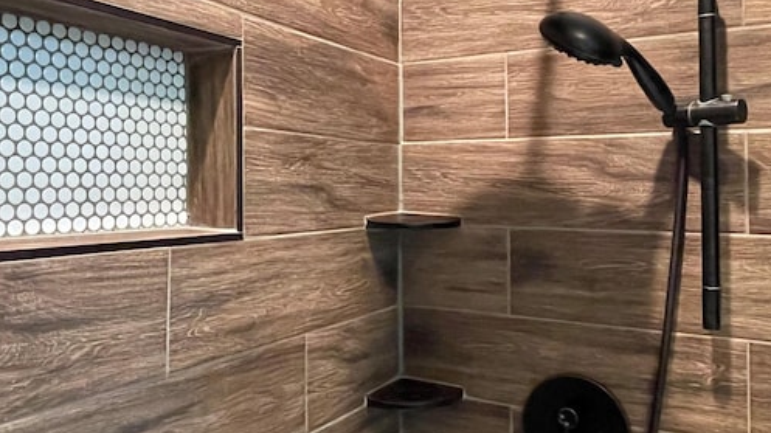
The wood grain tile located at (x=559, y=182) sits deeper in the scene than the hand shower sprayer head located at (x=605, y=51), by 0.3 m.
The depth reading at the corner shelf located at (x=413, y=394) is 1.6 m.
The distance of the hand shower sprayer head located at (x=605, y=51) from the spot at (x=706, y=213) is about 0.3 m.
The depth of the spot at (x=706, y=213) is 1.4 m.
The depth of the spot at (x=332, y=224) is 1.5 m.
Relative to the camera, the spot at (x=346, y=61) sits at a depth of 1.5 m.
